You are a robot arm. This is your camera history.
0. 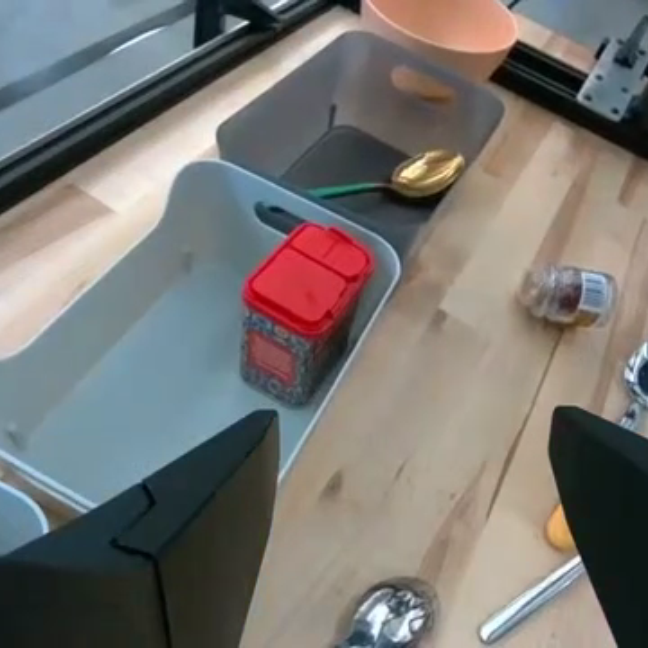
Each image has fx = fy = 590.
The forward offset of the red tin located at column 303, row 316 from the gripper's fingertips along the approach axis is 167mm.
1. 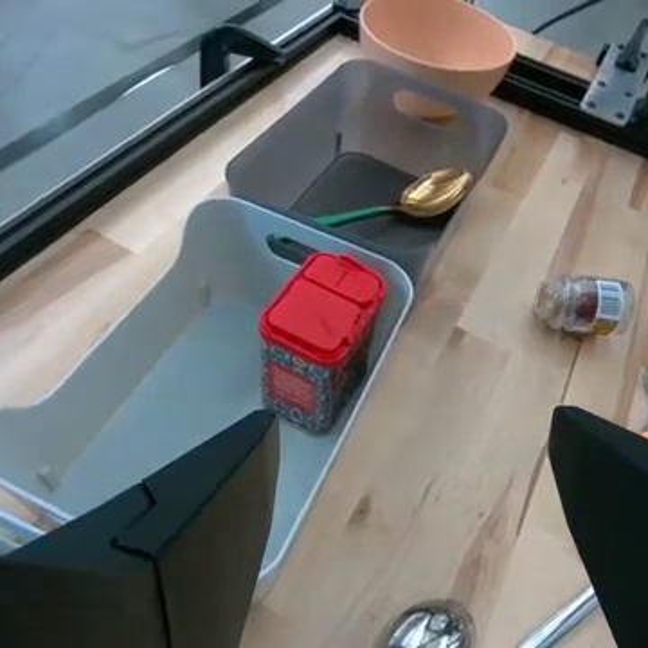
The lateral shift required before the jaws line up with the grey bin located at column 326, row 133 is 44mm left.
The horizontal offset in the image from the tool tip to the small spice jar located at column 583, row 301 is 142mm right.
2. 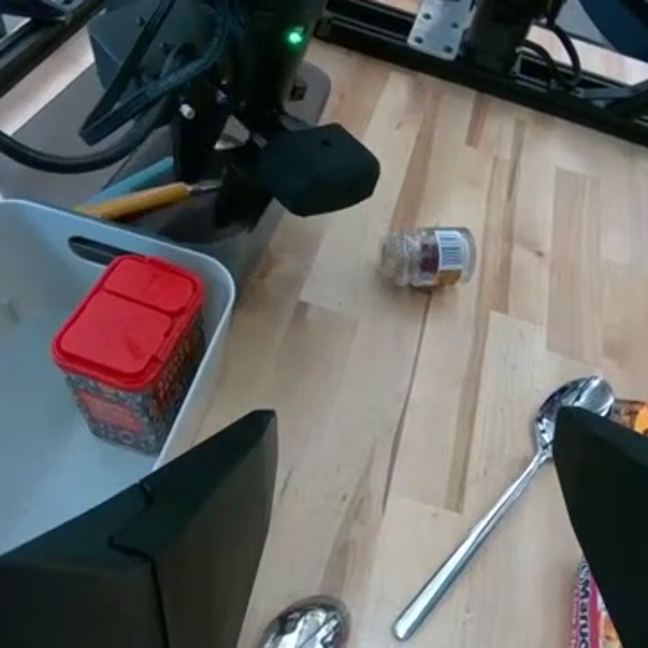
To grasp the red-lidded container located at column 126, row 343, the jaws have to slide left.
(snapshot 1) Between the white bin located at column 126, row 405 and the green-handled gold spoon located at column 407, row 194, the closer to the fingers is the white bin.
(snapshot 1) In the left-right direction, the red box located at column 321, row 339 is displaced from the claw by 32mm left.
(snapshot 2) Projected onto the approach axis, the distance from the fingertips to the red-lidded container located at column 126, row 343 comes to 139mm.
